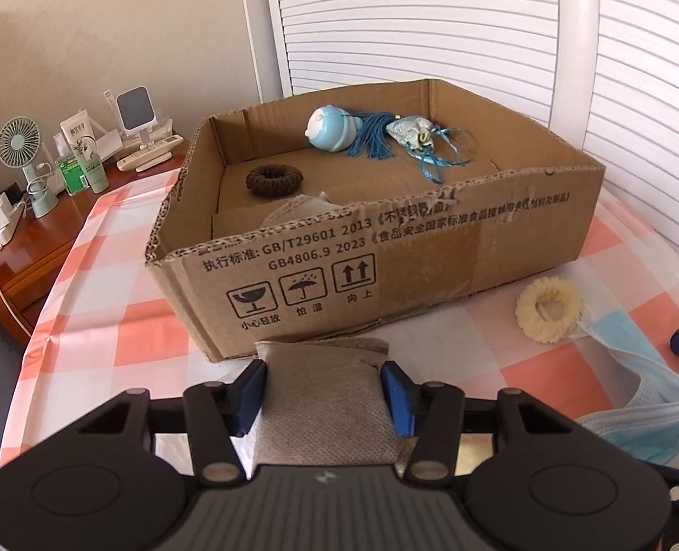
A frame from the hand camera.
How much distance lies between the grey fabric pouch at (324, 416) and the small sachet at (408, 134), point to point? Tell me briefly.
It comes to 27.0 cm.
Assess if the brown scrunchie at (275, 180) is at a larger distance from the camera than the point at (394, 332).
Yep.
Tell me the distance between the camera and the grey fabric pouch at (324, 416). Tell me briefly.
It's roughly 11.6 cm from the lens.
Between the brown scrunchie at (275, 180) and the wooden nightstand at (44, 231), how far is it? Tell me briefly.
Around 48.2 cm, point to point.
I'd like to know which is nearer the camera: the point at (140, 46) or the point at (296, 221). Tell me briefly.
The point at (296, 221) sits closer.
